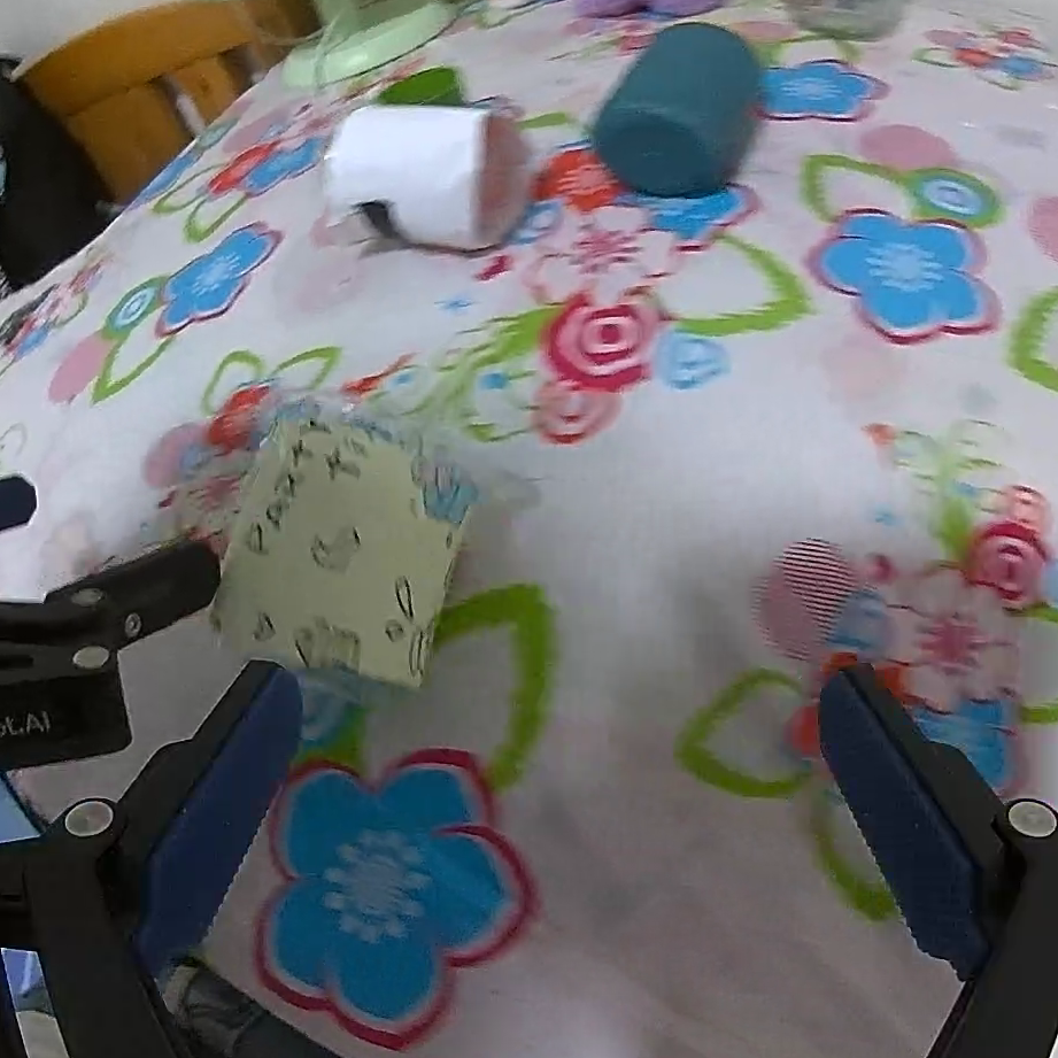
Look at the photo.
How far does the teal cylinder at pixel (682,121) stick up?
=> About 5.4 cm
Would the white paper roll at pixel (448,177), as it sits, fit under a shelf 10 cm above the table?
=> Yes
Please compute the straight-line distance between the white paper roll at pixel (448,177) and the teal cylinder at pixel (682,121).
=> About 10.5 cm
